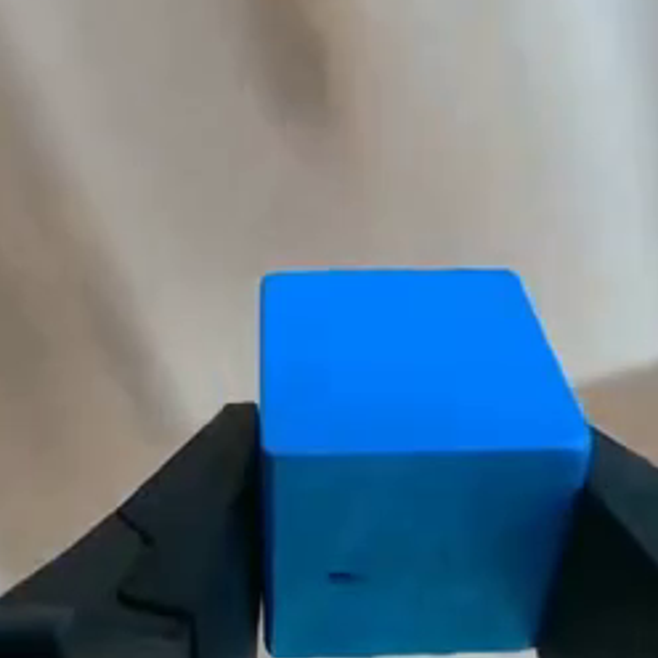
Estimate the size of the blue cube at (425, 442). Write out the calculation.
True size ≈ 4.1 cm
Edges: (425, 271), (425, 651)
Apparent size = 651 - 271 = 380 px
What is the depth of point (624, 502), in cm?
7.6
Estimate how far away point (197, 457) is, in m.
0.088
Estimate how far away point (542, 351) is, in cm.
8.9
